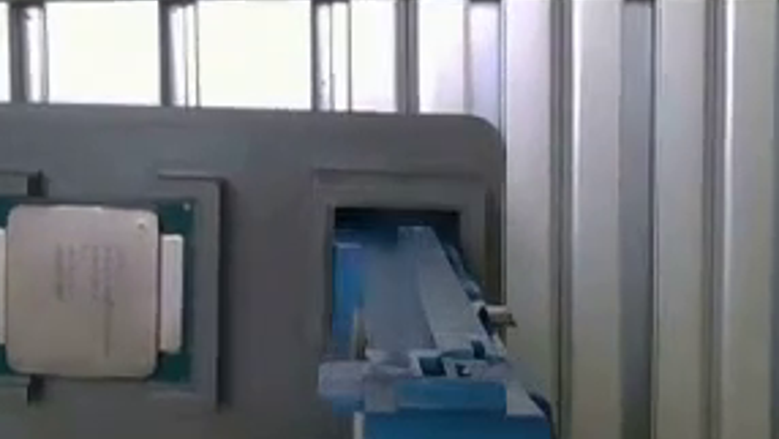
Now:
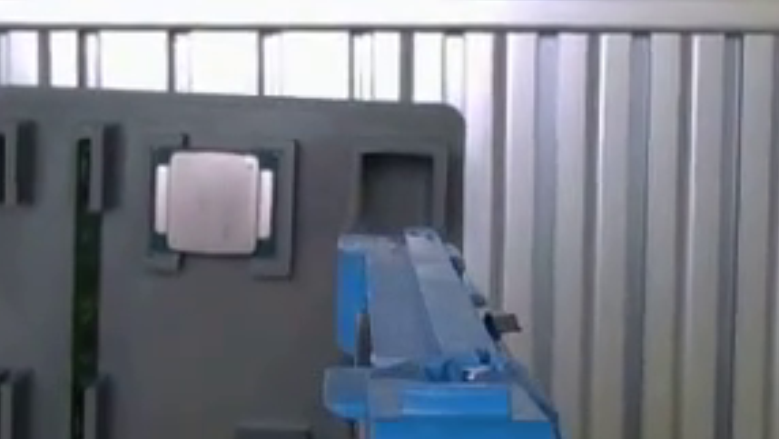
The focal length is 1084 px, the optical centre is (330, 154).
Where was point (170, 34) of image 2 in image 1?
[21, 4]
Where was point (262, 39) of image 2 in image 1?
[167, 12]
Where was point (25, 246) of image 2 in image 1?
out of view
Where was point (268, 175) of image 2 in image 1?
[175, 243]
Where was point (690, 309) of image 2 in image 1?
out of view
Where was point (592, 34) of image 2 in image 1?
out of view
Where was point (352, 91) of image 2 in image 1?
[316, 96]
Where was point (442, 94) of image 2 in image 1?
[464, 98]
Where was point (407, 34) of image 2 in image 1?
[404, 0]
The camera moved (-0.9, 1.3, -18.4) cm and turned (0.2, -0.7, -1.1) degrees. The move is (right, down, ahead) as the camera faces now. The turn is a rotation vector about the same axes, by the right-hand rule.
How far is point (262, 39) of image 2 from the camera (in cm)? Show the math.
Match in image 1: (167, 12)
Lens distortion: small
With the camera's turn undone = (167, 12) rotated by (-0.2, 0.7, 1.1) degrees = (183, 13)
Parallax in x = 183 - 262 = -79 px
Pixels from centre = 183 - 330 = -147 px
Depth = (focal length * move right - pixels from centre * move ahead) / parallax = (1084 * (-0.9) - (-147) * (-18.4)) / (-79) = (-975.6 - 2704.8) / (-79) = -3680.4 / (-79) = 46.6 cm
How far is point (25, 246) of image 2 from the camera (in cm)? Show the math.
Match in image 1: out of view, so can't triangulate
Depth by eye: about 46.1 cm
